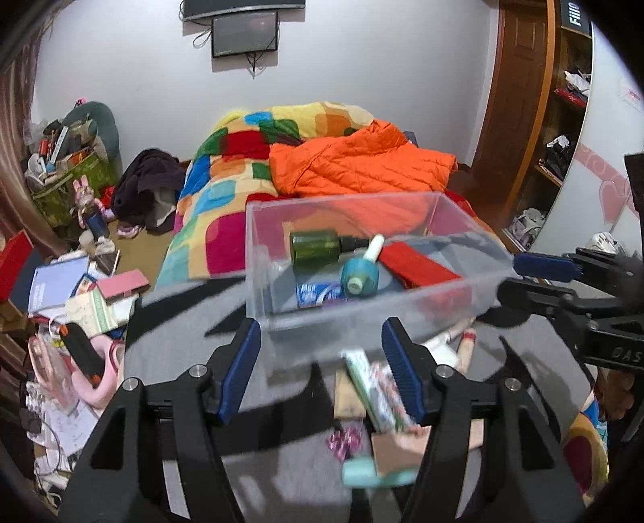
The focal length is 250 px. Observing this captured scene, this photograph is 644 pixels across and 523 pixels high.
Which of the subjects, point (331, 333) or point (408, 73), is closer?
point (331, 333)

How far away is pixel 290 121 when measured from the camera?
76.6cm

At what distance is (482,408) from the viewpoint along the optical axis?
0.056 meters

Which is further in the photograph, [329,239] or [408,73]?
[408,73]

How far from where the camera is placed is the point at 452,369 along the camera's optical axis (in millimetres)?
71

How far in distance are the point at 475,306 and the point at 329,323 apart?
0.528ft

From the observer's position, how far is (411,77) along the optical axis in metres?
1.397

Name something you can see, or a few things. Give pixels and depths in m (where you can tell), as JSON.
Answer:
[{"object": "teal tape roll", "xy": [359, 277], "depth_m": 0.238}, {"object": "green bottle", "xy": [318, 250], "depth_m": 0.274}, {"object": "clear bin", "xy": [463, 290]}]

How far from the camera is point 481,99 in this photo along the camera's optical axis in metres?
1.590

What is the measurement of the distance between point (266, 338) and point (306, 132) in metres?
0.802

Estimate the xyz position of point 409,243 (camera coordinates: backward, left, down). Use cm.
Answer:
(-33.3, -12.3, -2.4)

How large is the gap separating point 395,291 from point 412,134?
66.72 inches

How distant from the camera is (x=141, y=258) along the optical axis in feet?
2.098

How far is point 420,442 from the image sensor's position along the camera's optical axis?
0.128 metres

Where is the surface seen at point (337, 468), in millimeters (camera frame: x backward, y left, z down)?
(-128, -11, 146)

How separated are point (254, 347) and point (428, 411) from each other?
0.247 ft

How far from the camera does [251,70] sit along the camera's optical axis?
115.8cm

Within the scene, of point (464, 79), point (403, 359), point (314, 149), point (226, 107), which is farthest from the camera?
point (464, 79)
